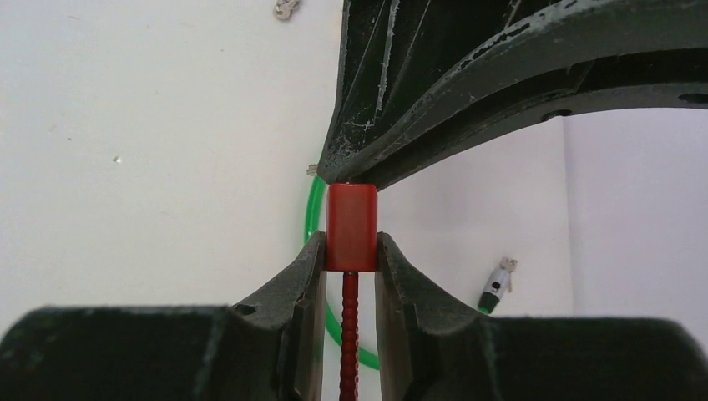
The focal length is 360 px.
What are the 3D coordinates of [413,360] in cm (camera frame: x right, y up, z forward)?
(1.0, -2.8, 6.2)

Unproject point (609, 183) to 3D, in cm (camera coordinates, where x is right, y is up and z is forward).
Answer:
(40.0, 2.7, 56.5)

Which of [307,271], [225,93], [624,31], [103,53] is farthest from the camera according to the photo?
[225,93]

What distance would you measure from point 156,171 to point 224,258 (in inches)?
3.15

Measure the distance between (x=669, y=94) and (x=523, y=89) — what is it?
0.033m

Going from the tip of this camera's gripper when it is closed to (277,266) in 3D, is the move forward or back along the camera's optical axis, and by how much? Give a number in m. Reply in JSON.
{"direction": "forward", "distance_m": 0.152}

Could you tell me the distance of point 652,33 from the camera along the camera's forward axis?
0.214 ft

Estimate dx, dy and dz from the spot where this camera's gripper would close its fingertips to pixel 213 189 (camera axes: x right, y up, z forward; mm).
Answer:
(-109, 26, 127)

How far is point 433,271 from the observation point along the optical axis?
1.327 feet

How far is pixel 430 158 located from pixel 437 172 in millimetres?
301

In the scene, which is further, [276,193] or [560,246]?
[560,246]

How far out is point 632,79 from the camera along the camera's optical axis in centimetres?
8.7

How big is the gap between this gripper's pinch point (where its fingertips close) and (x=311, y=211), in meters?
0.171

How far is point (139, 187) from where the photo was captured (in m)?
0.248

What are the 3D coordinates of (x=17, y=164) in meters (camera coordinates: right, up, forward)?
(-0.204, 0.022, 0.213)

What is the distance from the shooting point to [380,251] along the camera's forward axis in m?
0.123

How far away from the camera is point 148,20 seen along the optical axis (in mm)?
260

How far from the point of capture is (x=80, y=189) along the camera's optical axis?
230mm

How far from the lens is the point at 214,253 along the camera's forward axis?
27.3cm

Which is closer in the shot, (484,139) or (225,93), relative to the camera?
(484,139)

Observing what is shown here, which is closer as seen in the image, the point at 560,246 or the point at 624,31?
the point at 624,31

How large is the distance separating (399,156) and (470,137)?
0.026 meters

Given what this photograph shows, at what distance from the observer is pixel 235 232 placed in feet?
0.929

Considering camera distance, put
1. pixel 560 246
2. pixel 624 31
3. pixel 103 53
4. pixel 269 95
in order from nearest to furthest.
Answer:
pixel 624 31, pixel 103 53, pixel 269 95, pixel 560 246

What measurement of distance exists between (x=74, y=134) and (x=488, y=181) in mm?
433

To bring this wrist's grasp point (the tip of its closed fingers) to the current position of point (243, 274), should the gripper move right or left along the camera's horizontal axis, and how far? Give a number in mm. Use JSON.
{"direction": "left", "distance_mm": 88}

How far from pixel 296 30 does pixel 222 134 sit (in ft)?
0.410
